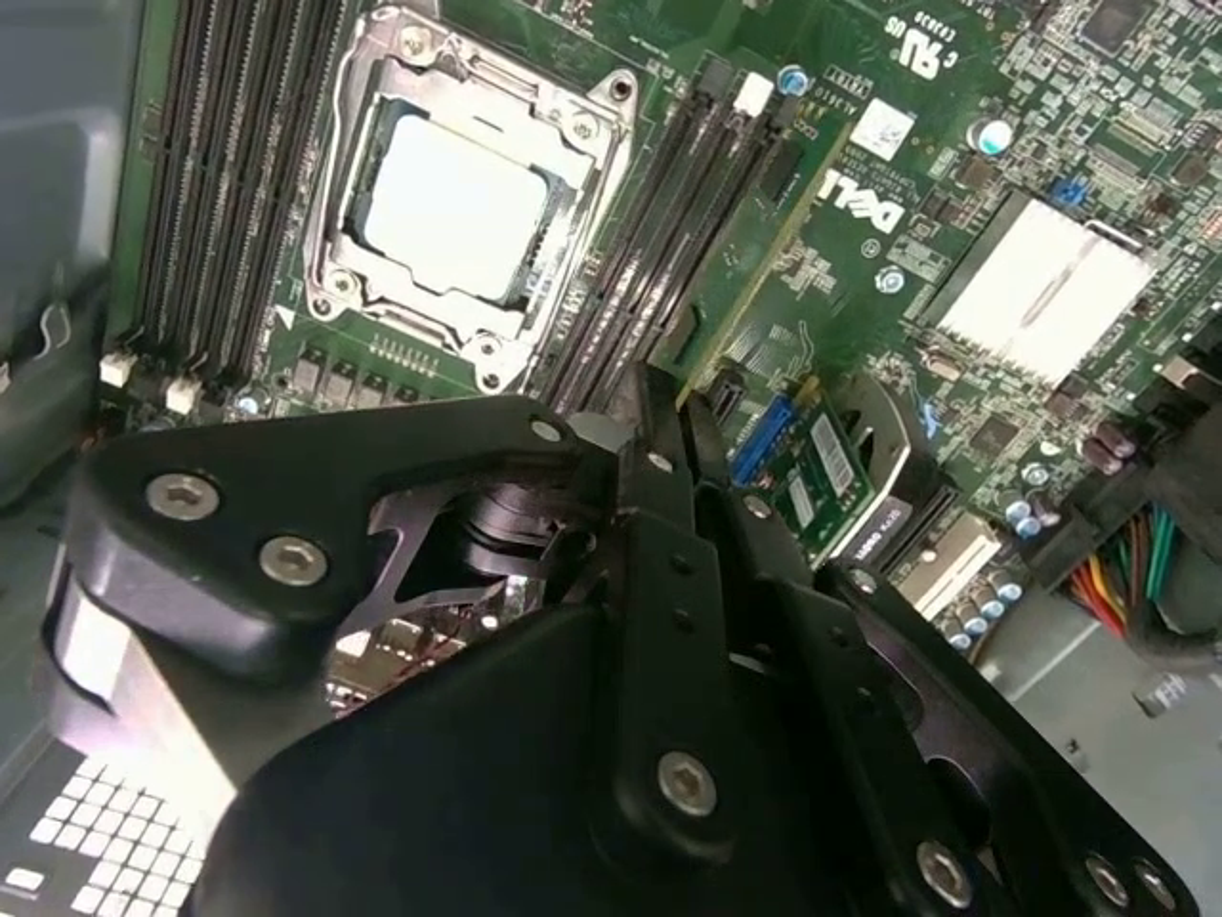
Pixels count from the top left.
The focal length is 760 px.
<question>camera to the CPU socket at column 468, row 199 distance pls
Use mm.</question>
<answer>I'd say 207 mm.</answer>
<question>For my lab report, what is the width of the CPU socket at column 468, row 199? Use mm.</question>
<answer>Looks like 77 mm.</answer>
